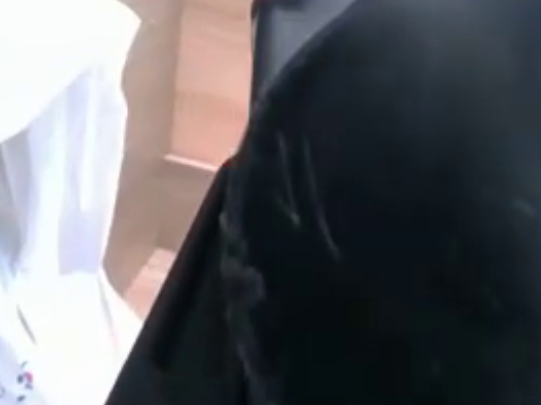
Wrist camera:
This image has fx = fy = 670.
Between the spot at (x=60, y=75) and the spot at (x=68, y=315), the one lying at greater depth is the spot at (x=68, y=315).
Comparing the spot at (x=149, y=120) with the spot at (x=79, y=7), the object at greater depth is the spot at (x=149, y=120).
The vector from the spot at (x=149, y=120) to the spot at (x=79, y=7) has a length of 43 centimeters.
